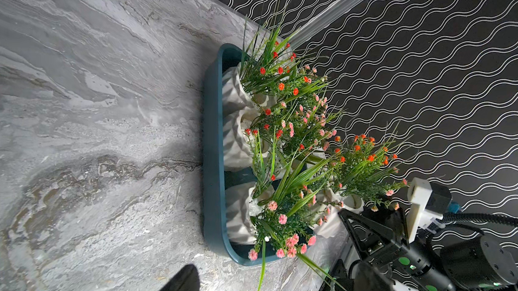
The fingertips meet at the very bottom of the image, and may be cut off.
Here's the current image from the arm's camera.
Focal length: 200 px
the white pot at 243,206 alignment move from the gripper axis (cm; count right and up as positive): -4.9, -9.5
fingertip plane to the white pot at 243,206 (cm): 16.6
